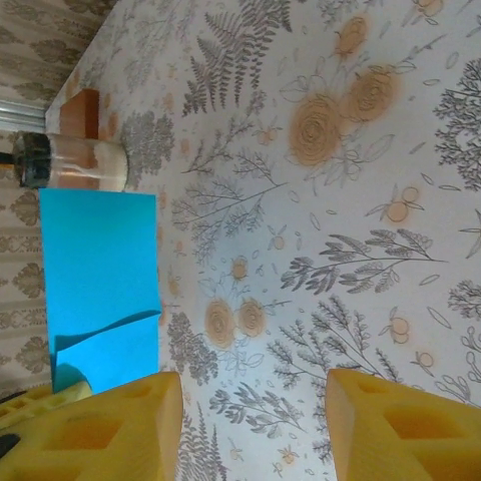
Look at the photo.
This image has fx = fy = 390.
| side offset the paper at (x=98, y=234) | Left by 4.0 inches |
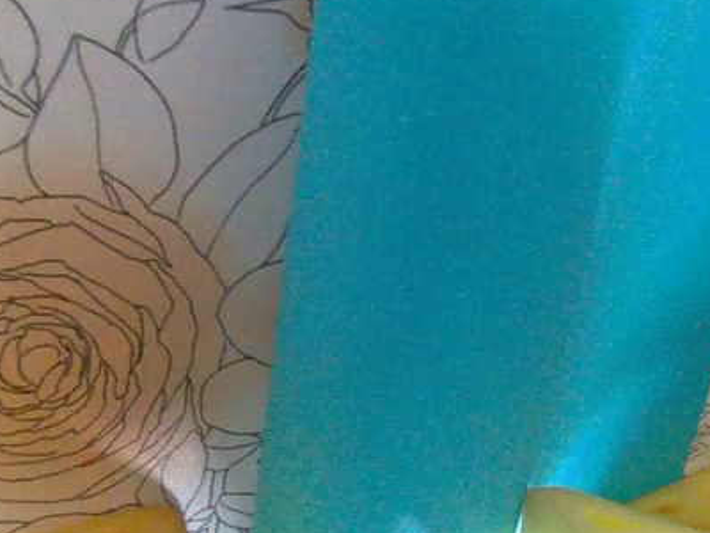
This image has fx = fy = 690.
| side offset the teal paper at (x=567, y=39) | Right by 1.0 inches |
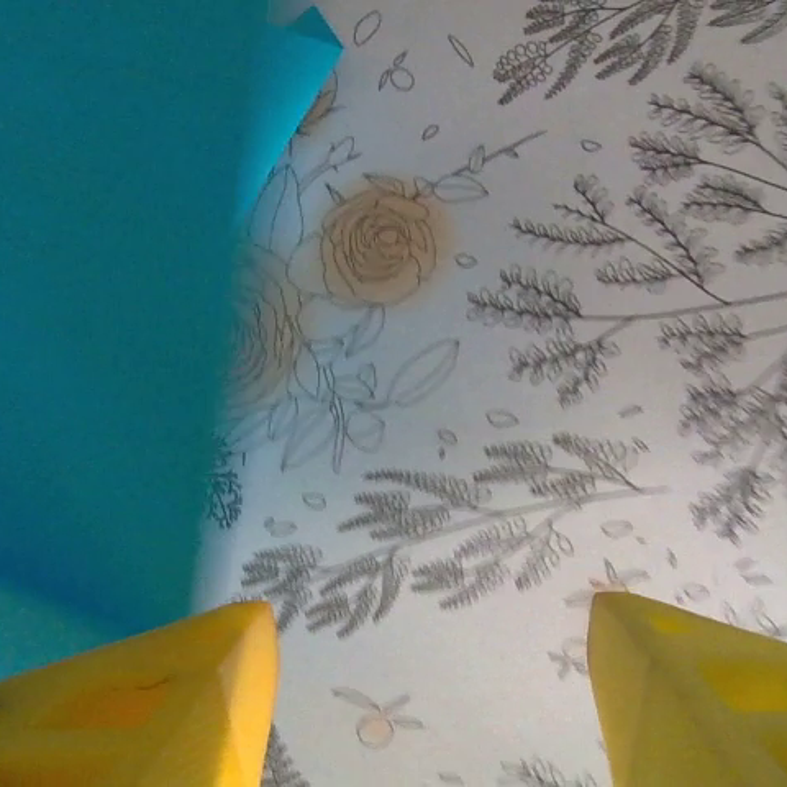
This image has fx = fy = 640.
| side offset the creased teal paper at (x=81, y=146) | Left by 3.2 inches |
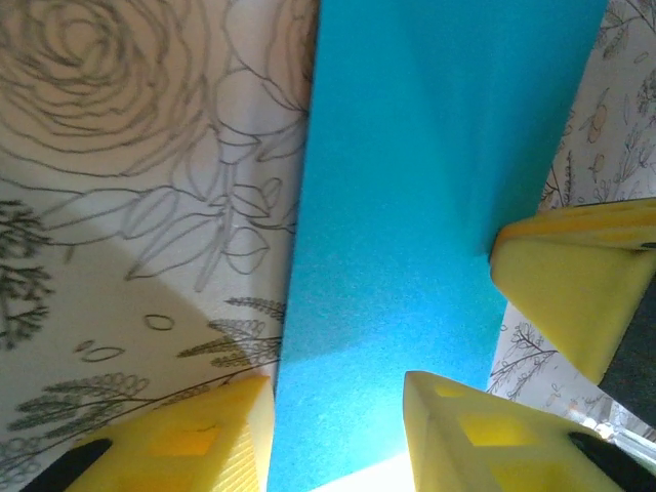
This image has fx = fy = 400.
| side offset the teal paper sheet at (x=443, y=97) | Right by 1.0 inches |
